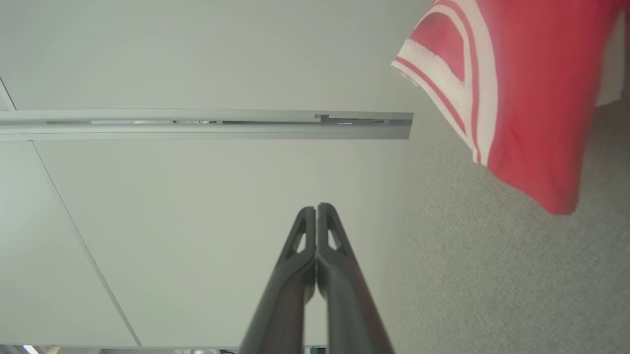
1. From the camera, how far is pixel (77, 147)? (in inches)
29.4 inches
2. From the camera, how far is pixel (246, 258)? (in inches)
36.7 inches
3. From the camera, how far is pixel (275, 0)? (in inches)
24.3 inches
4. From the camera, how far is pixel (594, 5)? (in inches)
4.2 inches
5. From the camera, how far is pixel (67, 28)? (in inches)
25.0 inches
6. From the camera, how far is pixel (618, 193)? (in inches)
5.1 inches
